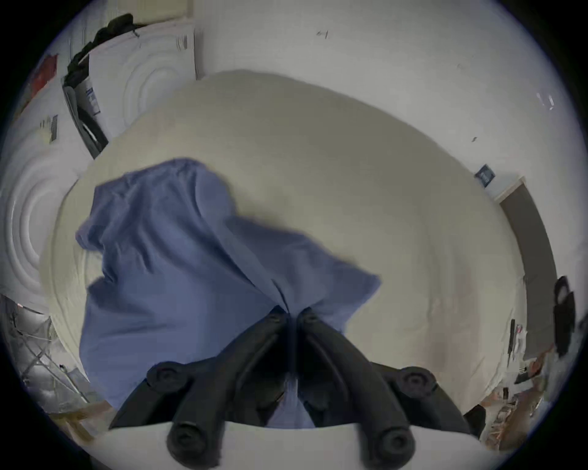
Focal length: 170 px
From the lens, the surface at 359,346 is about 0.171 m away.
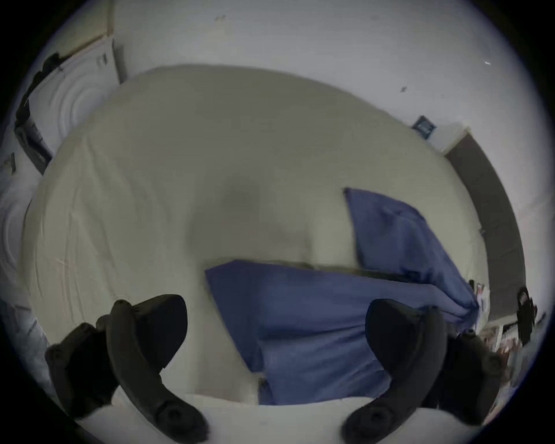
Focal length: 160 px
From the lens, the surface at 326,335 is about 0.153 m away.
